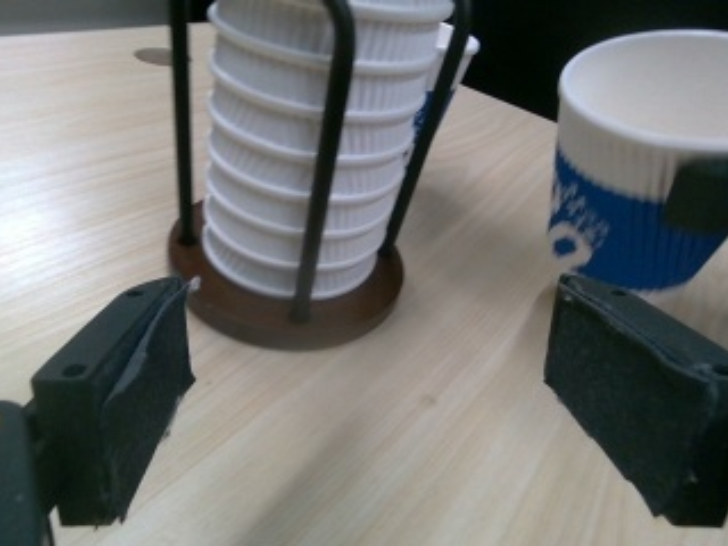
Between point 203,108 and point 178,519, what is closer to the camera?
point 178,519

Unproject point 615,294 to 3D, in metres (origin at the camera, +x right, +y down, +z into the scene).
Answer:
(0.044, 0.004, 0.091)

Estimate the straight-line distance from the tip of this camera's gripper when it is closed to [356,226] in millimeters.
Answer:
75

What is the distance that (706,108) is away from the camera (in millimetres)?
198

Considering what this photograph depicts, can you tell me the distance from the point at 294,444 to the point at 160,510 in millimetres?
45

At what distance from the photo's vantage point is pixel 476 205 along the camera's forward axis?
1.057 feet

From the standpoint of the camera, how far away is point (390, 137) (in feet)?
0.55

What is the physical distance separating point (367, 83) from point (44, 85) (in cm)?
29.6

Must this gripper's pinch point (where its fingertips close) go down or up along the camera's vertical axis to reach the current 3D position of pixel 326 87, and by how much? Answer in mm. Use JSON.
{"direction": "up", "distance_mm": 59}

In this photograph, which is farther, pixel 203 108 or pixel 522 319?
pixel 203 108

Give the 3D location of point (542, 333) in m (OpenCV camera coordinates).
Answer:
(0.081, 0.028, 0.235)

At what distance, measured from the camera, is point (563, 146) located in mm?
190

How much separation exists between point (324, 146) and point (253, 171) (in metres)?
0.03

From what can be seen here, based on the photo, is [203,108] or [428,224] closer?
[428,224]

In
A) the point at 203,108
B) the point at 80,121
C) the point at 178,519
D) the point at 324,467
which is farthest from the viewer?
the point at 203,108

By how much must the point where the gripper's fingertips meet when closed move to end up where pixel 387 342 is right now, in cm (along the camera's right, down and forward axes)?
(1.0, 2.1, 9.3)

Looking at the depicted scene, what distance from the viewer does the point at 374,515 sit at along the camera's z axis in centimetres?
14.8

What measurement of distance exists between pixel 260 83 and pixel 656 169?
12.7 cm

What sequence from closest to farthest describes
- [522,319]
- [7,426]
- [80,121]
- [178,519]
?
[7,426]
[178,519]
[522,319]
[80,121]

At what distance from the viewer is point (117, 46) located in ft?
1.37

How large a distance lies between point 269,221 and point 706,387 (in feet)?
0.45

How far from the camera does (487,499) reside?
0.16 metres

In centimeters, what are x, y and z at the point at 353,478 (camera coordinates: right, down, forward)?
(-0.4, 6.5, 15.6)

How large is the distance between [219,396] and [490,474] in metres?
0.10

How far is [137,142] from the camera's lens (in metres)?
0.29

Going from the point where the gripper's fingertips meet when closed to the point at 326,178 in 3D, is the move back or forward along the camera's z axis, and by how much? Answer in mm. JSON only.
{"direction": "forward", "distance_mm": 36}

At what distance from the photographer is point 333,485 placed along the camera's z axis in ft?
0.50
